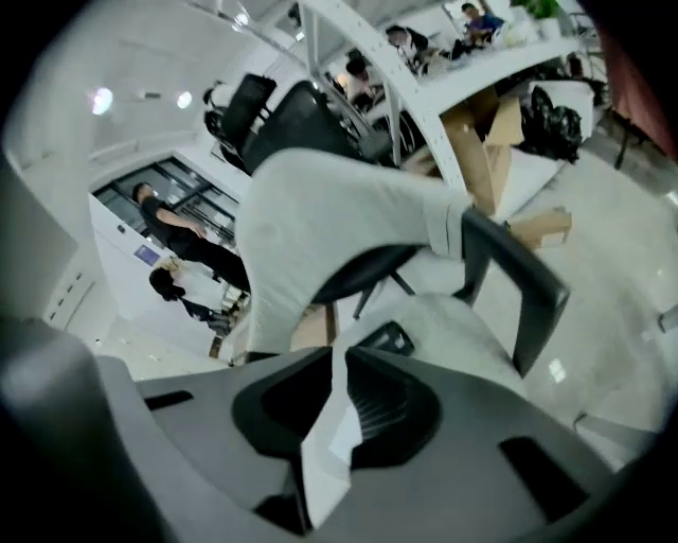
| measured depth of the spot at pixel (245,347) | 63.3 inches |
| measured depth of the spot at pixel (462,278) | 24.4 inches |
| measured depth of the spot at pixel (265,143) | 21.9 inches |
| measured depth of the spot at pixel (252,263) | 13.1 inches |
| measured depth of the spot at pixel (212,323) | 76.3 inches |
